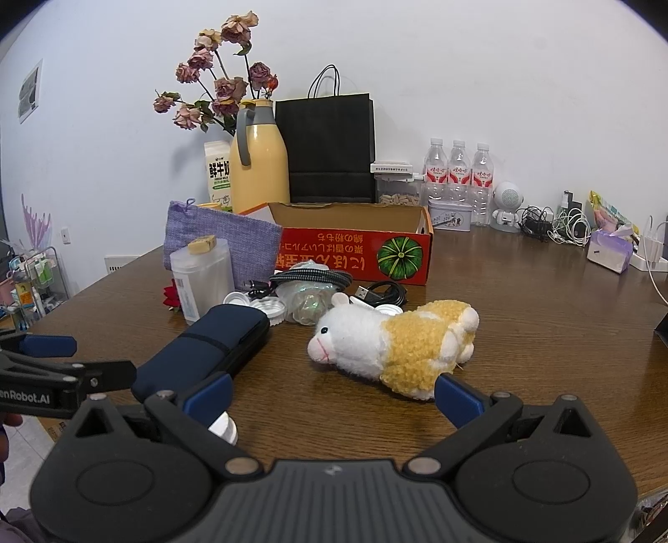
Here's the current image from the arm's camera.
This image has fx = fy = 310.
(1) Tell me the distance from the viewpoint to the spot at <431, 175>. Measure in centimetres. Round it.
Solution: 72 cm
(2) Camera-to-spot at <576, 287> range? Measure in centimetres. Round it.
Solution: 39 cm
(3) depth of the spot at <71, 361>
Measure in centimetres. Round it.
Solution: 25 cm
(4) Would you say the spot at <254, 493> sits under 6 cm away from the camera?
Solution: Yes
